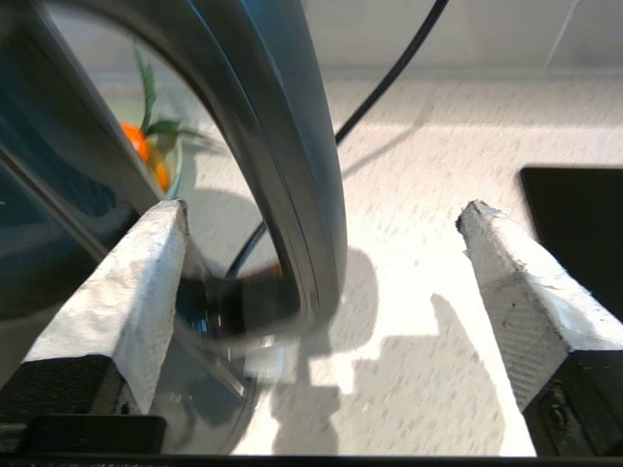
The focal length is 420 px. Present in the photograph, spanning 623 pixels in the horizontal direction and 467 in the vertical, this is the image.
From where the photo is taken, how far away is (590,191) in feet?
1.104

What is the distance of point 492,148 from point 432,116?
5.6 cm

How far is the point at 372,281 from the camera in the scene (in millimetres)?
305

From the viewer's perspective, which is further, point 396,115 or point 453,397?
point 396,115

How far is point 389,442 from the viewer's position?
242 mm

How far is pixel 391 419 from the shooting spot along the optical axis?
0.819 ft

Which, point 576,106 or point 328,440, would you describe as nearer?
point 328,440

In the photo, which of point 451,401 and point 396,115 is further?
point 396,115

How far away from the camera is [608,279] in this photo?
0.967 ft

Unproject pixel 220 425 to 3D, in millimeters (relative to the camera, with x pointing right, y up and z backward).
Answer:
(-53, -113, -244)

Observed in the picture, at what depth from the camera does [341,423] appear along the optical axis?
249mm

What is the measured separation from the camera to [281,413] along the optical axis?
25.3 cm

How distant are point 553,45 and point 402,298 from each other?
21.5cm

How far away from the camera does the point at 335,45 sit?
0.344 meters

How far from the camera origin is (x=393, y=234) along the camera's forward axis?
32.7 cm

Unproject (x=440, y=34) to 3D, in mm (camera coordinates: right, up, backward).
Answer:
(94, 145, -314)

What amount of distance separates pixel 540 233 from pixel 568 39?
14.0cm

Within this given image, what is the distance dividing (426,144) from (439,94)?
41 mm

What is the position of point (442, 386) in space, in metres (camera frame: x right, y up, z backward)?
(0.080, -0.094, -0.260)

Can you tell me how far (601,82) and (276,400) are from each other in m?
0.338

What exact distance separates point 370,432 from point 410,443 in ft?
0.074
